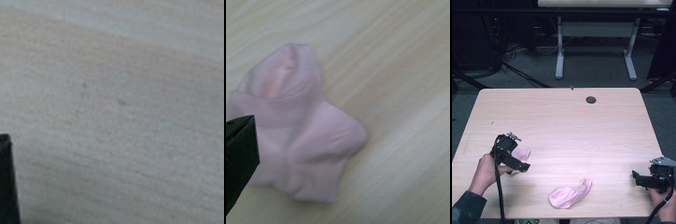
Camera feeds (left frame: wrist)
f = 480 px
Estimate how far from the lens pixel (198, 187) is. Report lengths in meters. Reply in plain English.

Pixel (198, 187) lies at roughly 0.106 m from the camera.

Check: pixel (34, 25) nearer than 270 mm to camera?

Yes.

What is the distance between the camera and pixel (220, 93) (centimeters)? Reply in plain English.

Pixel (220, 93) is at a depth of 11.7 cm.

